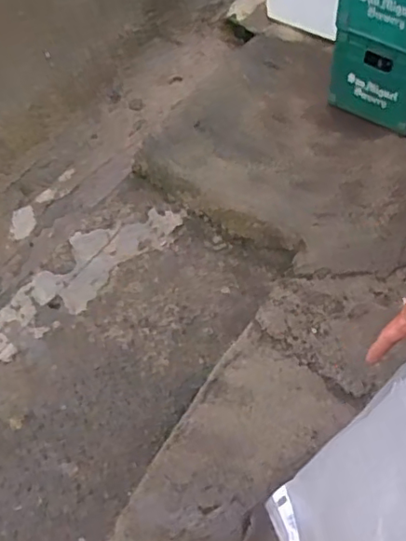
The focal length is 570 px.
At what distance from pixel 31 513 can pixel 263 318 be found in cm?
78.6

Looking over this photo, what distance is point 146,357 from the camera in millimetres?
1644

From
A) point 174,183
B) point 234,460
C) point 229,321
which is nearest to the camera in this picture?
point 234,460

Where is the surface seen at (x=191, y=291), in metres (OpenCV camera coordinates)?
(-0.030, 0.076, 1.758)

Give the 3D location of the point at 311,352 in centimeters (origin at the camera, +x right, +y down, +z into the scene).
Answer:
(28.2, 21.7, 142.6)

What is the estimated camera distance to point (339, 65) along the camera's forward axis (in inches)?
71.66

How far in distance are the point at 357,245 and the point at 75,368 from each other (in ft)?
2.874

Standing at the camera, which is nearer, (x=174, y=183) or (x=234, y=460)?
(x=234, y=460)

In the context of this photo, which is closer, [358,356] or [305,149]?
[358,356]

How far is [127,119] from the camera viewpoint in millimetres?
2166

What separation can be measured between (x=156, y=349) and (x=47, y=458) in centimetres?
41.5

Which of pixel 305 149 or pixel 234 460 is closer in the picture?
pixel 234 460

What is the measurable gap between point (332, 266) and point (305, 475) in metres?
0.970

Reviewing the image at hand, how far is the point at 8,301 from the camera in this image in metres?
1.819

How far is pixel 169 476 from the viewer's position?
1264 millimetres

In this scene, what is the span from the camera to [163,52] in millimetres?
2290

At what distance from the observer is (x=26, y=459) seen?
1.519m

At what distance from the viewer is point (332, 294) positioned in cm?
153.4

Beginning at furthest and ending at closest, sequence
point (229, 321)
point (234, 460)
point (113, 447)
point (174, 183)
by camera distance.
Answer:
point (174, 183) → point (229, 321) → point (113, 447) → point (234, 460)

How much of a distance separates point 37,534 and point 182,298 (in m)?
0.758

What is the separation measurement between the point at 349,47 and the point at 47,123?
1088mm

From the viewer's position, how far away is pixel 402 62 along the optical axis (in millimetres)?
1674

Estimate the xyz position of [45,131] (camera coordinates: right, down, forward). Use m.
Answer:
(-0.551, -0.477, 2.153)
